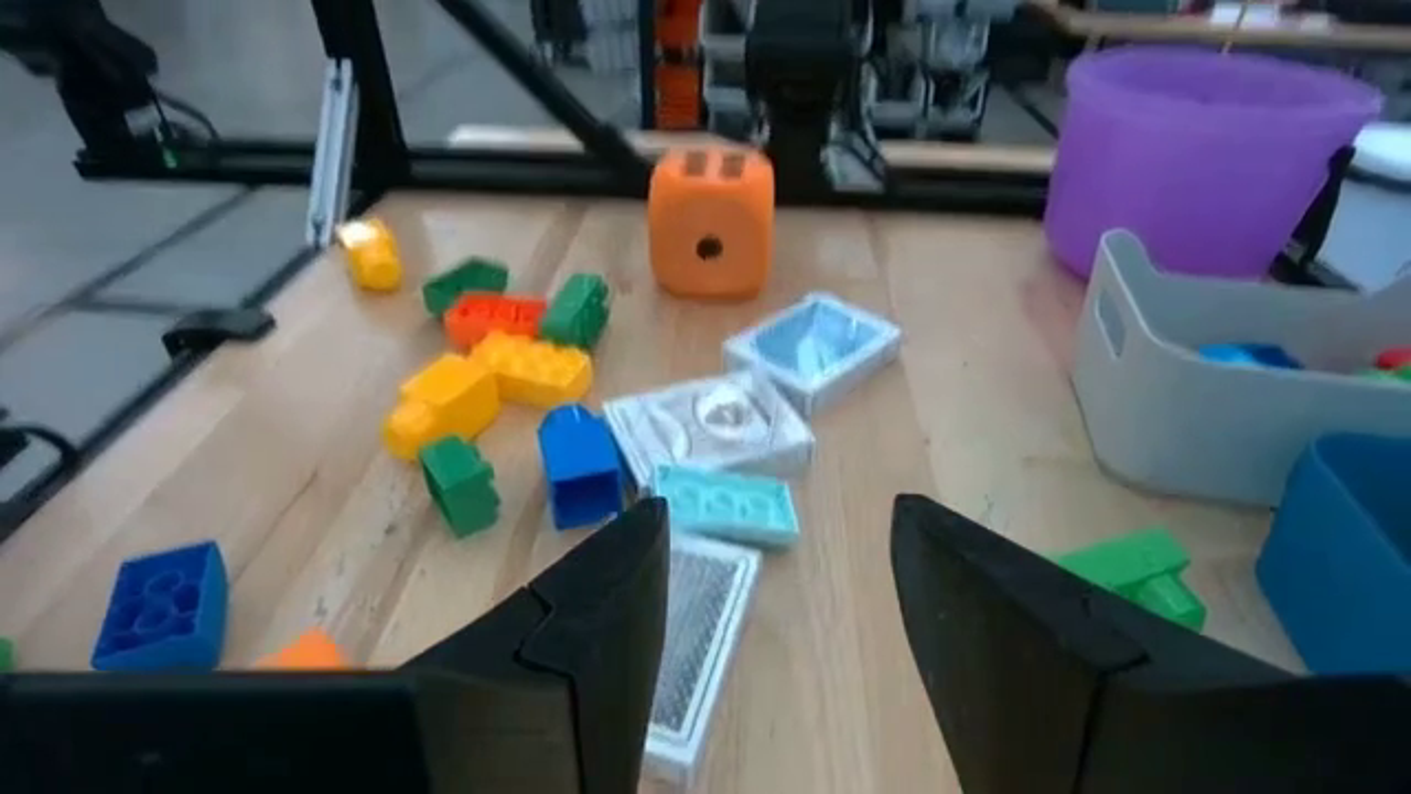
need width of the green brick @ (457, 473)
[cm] ~2.7 cm
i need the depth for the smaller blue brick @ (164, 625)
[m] ~0.257 m
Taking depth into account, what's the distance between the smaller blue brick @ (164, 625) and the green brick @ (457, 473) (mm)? ~114 mm
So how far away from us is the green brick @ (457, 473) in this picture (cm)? ~30.6 cm
